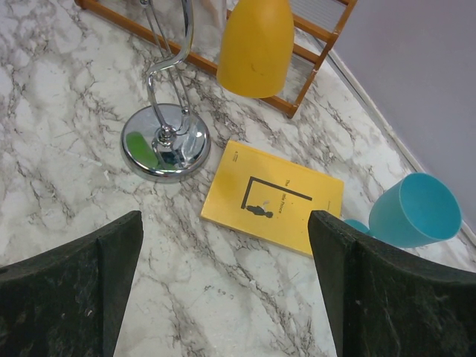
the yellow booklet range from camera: 47.0 centimetres
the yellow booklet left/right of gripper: right
